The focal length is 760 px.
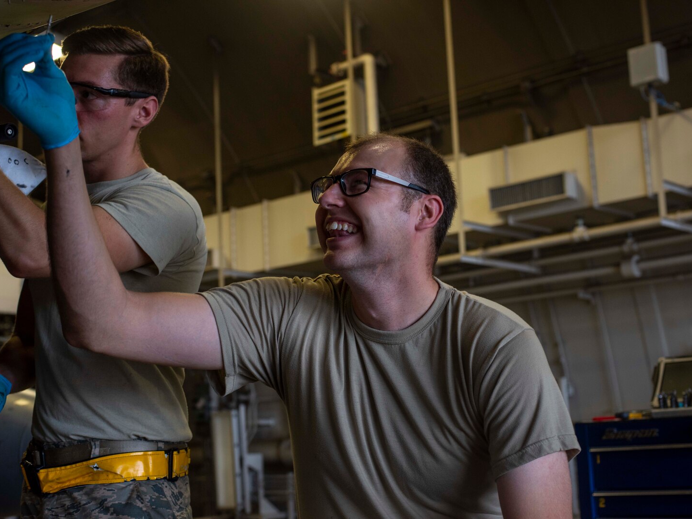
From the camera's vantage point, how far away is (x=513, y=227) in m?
6.19

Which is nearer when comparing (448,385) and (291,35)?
(448,385)

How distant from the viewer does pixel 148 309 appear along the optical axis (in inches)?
58.0

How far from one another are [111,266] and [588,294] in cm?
641

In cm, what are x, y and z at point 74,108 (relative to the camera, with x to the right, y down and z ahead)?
(-43, -24, 119)

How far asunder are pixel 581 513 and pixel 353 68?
392cm

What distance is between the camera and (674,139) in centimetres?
537

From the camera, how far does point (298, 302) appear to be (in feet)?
5.57

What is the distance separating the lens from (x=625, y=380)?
696cm

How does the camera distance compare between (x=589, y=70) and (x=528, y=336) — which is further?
(x=589, y=70)

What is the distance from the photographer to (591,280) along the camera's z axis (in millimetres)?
7144

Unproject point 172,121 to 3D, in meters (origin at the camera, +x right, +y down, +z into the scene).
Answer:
(-1.90, -1.51, 8.27)

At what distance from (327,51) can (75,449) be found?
6.24 meters

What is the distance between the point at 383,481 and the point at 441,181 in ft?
2.28

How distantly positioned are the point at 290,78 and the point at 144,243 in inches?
243

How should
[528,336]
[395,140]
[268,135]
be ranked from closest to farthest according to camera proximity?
1. [528,336]
2. [395,140]
3. [268,135]

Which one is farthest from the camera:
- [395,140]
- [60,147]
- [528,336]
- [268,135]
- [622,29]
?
[268,135]

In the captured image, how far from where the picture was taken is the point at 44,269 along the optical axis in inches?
56.6

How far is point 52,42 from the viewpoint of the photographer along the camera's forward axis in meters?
1.19

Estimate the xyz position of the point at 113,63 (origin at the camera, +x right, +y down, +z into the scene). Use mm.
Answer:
(-516, -435, 1673)

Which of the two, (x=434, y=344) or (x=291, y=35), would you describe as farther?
(x=291, y=35)

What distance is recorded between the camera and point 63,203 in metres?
1.21

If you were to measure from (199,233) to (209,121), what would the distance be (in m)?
6.61
